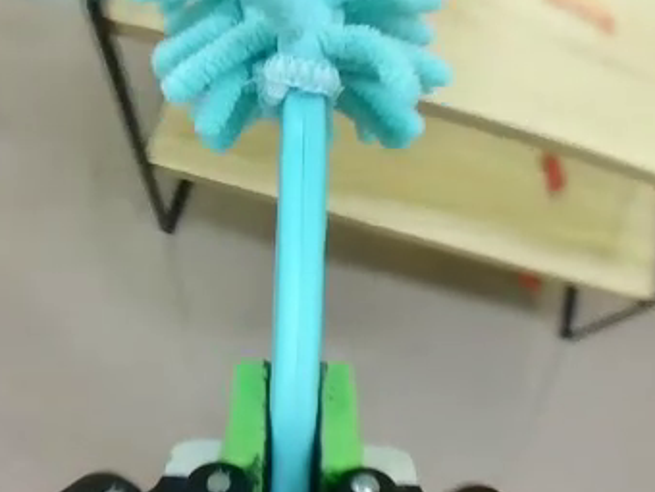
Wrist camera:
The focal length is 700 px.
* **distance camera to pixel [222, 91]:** 5.3 in
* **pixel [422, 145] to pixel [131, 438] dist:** 13.8 in
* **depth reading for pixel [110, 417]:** 23.0 in
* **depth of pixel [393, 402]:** 24.3 in
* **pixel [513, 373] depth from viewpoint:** 25.1 in
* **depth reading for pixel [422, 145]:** 20.1 in
